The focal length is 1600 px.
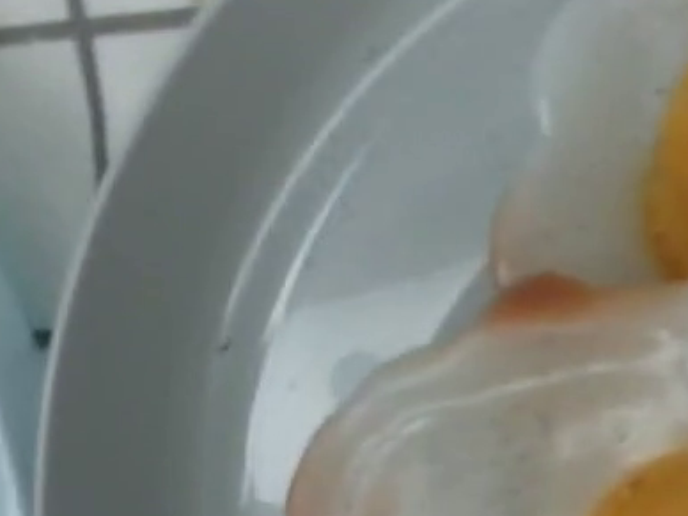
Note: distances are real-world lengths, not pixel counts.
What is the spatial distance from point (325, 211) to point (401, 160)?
0.012 meters

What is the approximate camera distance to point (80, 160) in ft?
0.700

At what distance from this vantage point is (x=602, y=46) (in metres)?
0.165

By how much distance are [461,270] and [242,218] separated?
2.8 cm

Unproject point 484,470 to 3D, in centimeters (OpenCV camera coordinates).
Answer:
(1.4, 2.2, 16.4)

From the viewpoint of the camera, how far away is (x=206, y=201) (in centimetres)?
19.1

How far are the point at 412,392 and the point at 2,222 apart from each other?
2.97 inches

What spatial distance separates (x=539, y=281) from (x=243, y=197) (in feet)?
0.134

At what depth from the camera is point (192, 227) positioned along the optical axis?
0.631 ft

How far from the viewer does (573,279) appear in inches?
6.58

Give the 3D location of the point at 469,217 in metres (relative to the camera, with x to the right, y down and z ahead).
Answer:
(0.014, -0.005, 0.181)

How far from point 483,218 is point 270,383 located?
0.036 metres

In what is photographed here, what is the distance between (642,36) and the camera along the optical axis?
162 mm

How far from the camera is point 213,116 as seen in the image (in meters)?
0.185

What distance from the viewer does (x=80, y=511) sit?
0.199 meters

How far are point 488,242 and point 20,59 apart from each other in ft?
0.238

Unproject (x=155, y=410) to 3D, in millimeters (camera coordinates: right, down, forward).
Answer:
(-23, 19, 200)

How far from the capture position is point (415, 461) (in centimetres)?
16.8
